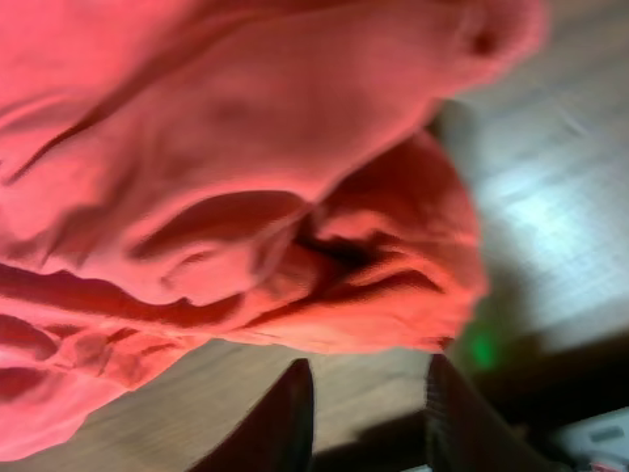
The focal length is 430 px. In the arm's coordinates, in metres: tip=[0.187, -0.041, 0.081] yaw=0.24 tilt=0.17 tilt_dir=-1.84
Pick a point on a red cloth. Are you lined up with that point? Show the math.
Red cloth: pixel (209, 190)
Where the gripper would land: (382, 241)
Gap right in the picture: about -0.050 m
Gap up in the picture: about 0.024 m
Picture right, in the arm's axes = (cos(yaw), sin(yaw)) = (cos(0.24), sin(0.24)) = (0.971, 0.238)
Picture up, in the arm's axes = (-sin(yaw), cos(yaw)) = (-0.238, 0.971)
Move = gap right * picture right + gap up * picture up = -0.050 * (0.971, 0.238) + 0.024 * (-0.238, 0.971) = (-0.054, 0.011) m
Target = tip + move = (0.187, -0.041) + (-0.054, 0.011) = (0.133, -0.030) m
Length of the move = sqrt((-0.054)^2 + 0.011^2) = 0.055 m
Lined up (within 0.02 m)? 0.055 >= 0.02, so no
